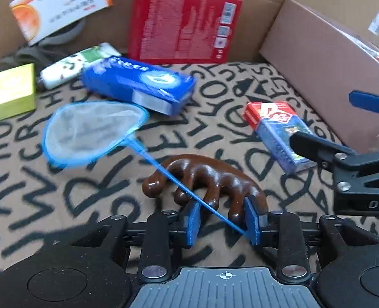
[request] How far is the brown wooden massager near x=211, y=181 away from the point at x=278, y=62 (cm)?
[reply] 28.3
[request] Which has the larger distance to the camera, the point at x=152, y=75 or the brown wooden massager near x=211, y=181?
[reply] point at x=152, y=75
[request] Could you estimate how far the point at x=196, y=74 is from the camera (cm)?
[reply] 28.4
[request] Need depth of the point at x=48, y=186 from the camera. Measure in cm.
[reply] 15.8
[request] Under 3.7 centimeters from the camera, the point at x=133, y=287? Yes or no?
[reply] no
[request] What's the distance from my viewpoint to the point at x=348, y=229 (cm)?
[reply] 7.5
